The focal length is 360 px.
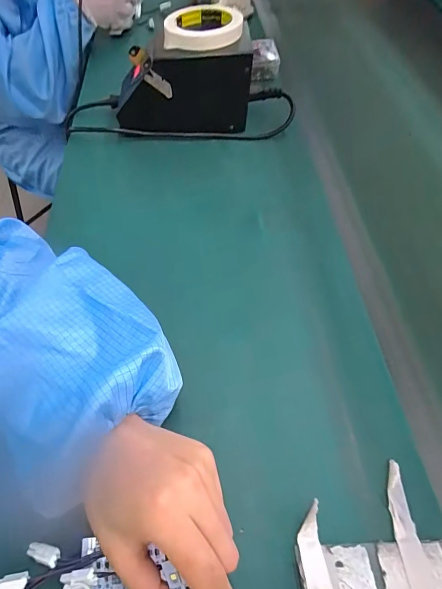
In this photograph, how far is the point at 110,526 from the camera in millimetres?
184

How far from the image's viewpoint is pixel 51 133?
2.594ft

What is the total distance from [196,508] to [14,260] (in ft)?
0.866

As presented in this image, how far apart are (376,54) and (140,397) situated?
2.658ft

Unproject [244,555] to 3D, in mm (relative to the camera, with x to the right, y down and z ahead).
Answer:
(14, 193, 251)

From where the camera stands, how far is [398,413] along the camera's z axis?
331mm

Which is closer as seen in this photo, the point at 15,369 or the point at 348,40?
the point at 15,369

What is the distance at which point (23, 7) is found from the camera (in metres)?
0.677

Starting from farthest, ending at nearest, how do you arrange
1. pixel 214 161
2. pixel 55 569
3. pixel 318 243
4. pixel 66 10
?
pixel 66 10
pixel 214 161
pixel 318 243
pixel 55 569

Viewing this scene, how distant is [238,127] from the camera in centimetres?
54.9

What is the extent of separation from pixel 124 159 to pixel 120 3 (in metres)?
0.382

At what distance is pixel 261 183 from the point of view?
0.636 meters

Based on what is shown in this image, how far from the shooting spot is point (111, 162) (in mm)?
582

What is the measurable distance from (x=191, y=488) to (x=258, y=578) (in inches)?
4.51

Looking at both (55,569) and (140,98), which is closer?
(55,569)

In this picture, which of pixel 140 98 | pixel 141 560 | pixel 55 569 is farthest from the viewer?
pixel 140 98

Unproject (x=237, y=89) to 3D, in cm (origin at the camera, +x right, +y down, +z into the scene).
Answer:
(1.3, -26.2, 50.2)

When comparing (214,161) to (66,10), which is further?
(66,10)

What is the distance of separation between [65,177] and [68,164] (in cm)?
3.4

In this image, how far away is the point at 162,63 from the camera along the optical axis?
1.540ft

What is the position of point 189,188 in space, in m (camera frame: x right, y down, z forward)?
(-0.064, -0.176, 0.636)

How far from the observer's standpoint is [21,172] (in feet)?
2.965

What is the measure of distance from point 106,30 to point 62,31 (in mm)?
100
